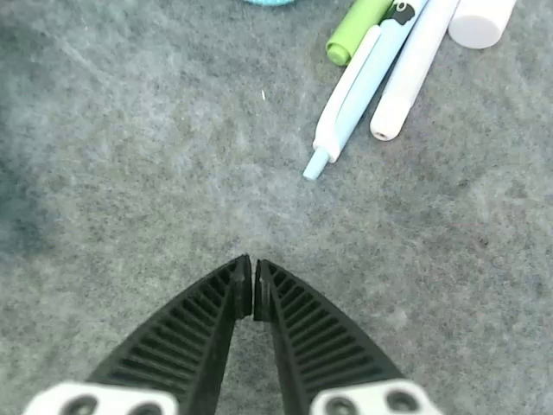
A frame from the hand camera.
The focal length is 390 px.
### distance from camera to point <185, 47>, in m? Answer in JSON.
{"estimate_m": 0.139}

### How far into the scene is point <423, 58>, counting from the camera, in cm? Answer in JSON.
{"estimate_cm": 14.5}

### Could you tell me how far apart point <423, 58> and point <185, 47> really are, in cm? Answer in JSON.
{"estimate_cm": 8.7}

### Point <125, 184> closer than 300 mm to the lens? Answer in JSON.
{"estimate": true}

